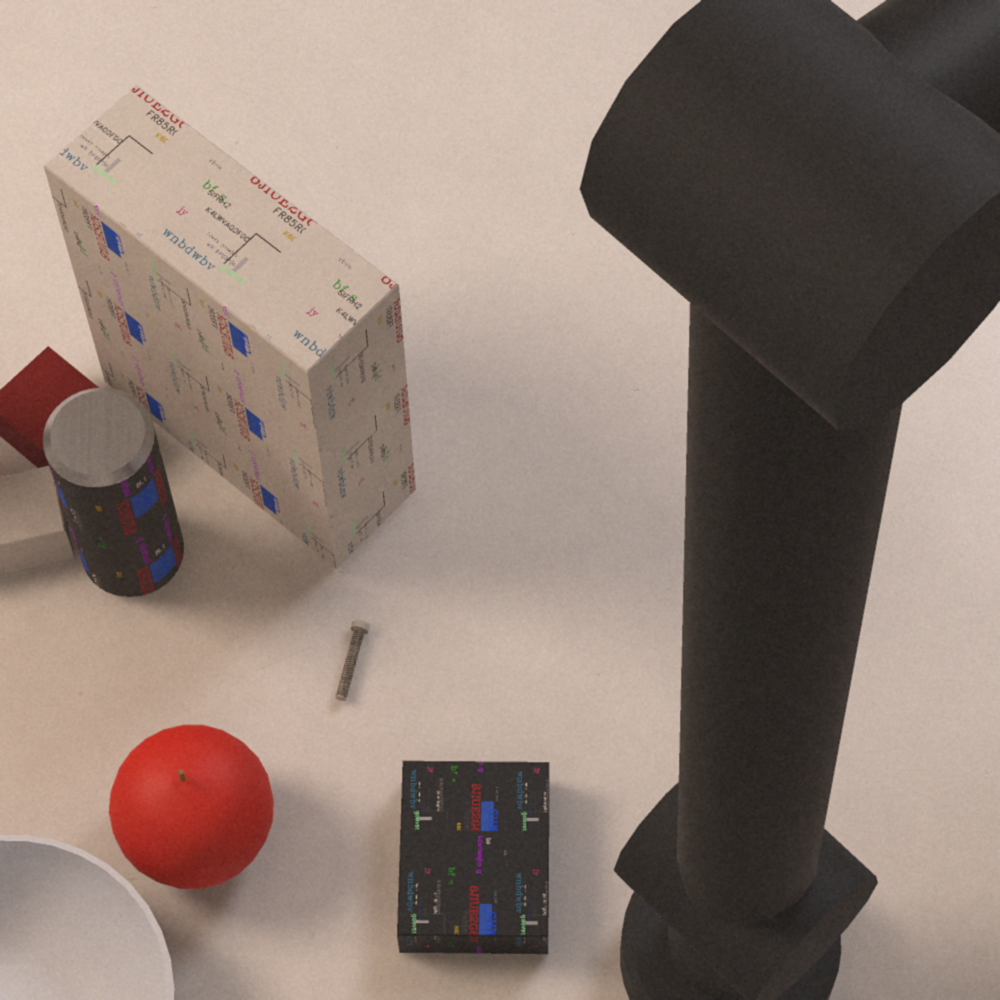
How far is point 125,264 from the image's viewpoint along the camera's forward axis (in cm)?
129.7

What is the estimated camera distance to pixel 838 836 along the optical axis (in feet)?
4.412

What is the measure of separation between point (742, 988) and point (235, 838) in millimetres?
259

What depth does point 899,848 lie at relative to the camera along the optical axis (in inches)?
52.82

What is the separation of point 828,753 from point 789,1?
40.3cm

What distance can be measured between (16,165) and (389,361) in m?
0.339

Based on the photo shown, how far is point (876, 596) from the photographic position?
1.403 metres

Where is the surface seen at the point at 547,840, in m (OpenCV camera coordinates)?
(0.023, 0.164, 1.315)

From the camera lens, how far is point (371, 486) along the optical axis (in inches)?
54.25

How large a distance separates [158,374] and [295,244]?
0.527 feet

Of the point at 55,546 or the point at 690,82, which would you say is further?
the point at 55,546

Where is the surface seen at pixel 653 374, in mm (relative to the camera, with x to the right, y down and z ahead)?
(82, -67, 1462)

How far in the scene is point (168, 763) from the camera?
1289 mm

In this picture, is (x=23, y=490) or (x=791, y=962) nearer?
(x=791, y=962)

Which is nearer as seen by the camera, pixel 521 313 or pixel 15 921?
pixel 15 921

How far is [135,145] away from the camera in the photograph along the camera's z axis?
1.282 m

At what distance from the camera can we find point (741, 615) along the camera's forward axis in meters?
0.853

